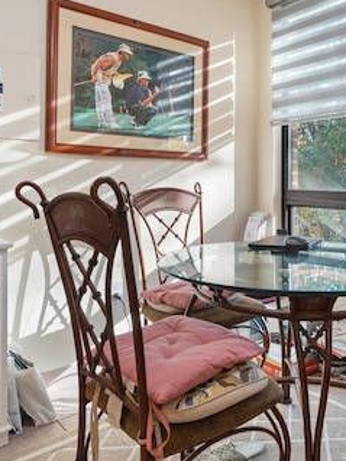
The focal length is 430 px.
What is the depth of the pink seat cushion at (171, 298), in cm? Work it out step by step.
Edges: (145, 303), (207, 290)
Real span ≈ 28.6 cm
Apparent span = √((207 − 145)² + (303 − 290)²) = 63 px
Distance = focal length × real span ÷ apparent span = 430 × 28.6 ÷ 63 = 195.2 cm
